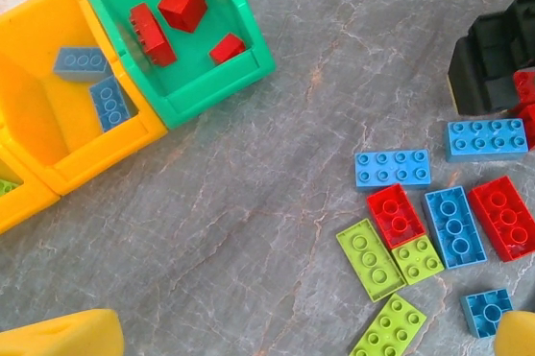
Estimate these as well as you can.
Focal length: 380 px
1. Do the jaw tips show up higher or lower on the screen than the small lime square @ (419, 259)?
lower
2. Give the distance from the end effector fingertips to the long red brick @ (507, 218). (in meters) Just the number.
0.272
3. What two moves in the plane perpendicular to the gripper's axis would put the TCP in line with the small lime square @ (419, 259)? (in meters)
right by 0.090 / down by 0.113
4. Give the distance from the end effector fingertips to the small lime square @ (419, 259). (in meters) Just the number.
0.232
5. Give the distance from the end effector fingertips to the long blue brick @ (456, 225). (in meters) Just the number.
0.250
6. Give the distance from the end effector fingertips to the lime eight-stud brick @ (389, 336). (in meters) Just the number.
0.234
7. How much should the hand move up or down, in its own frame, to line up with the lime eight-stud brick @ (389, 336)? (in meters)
down by 0.166
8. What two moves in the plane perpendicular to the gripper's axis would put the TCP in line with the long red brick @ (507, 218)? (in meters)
right by 0.164 / down by 0.085
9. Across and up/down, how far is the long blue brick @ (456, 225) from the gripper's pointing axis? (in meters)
right by 0.123 / down by 0.091
